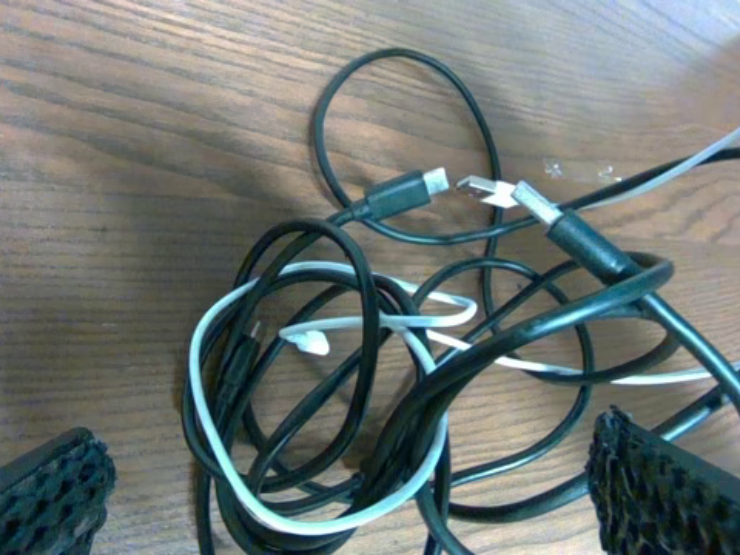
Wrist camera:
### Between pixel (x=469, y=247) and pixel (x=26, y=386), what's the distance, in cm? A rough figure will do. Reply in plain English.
The straight-line distance between pixel (x=469, y=247) and pixel (x=26, y=386) is 21 cm.

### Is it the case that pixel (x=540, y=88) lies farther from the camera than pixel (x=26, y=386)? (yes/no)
yes

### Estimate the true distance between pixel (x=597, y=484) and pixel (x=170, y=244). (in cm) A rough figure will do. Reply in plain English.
Pixel (x=597, y=484) and pixel (x=170, y=244) are 16 cm apart.

